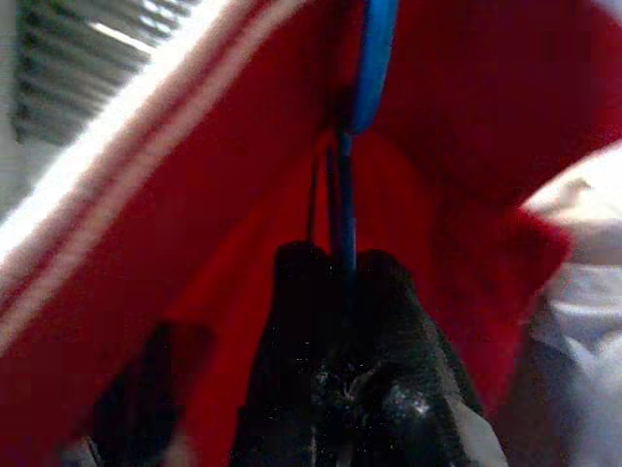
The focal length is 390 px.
Operator: What distance separates the point at (299, 291) from the camera?
A. 0.071 m
B. 0.044 m
C. 0.028 m
D. 0.018 m
Robot: A.
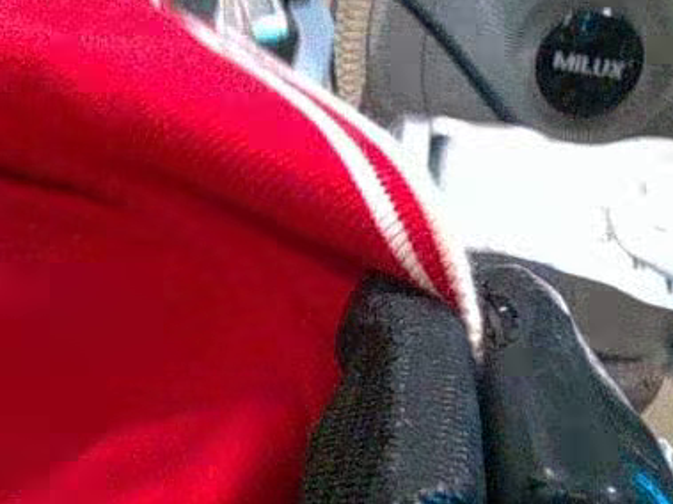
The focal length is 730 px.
Operator: What distance separates the point at (419, 311) from the camera?
A. 0.044 m
B. 0.121 m
C. 0.073 m
Robot: C.
